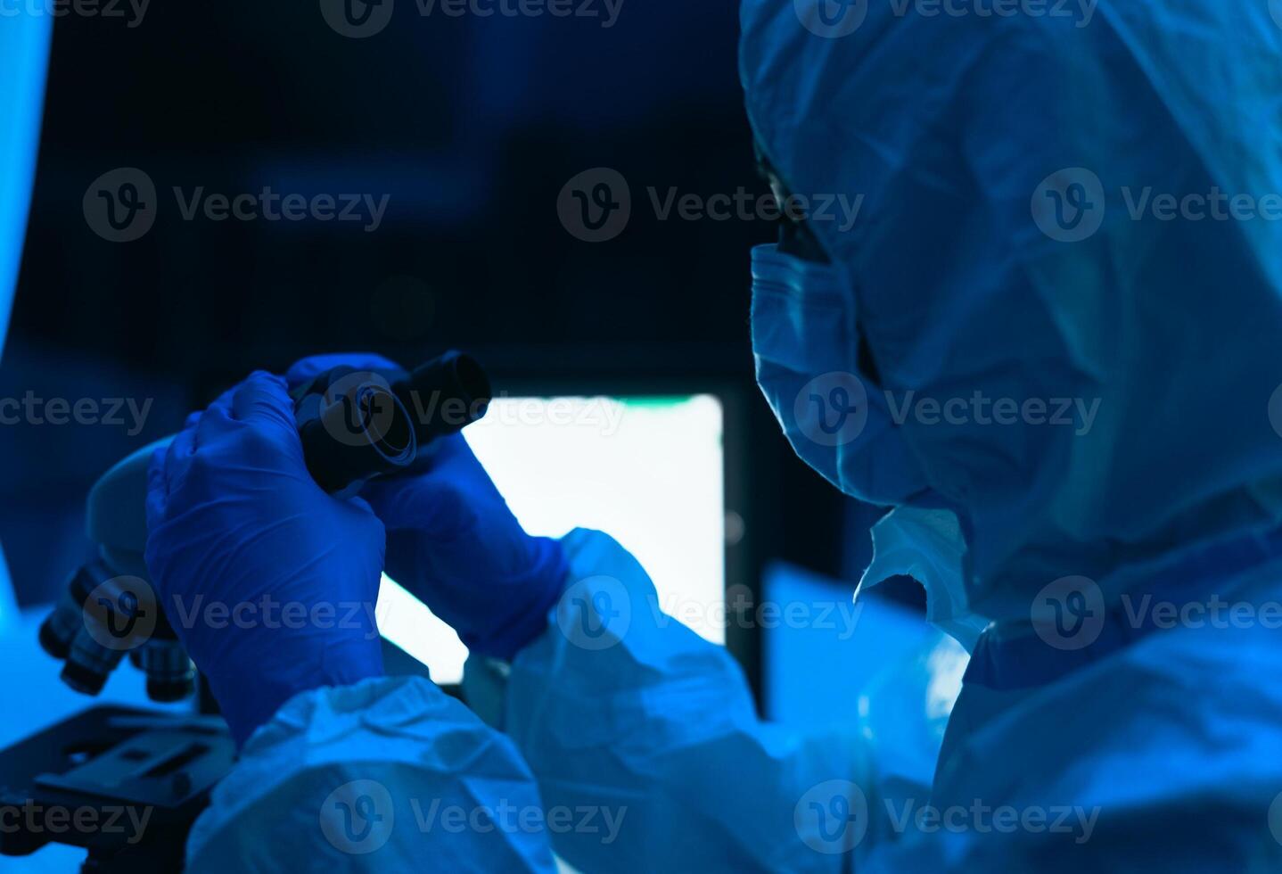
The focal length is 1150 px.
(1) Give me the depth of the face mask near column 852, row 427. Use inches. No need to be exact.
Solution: 20 inches
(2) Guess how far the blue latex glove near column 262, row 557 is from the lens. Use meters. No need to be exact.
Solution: 0.55 meters
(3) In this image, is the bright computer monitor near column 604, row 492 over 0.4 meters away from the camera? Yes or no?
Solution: yes
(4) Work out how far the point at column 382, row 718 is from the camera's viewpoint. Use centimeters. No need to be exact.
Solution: 51 centimeters
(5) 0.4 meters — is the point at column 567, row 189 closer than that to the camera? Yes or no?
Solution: no
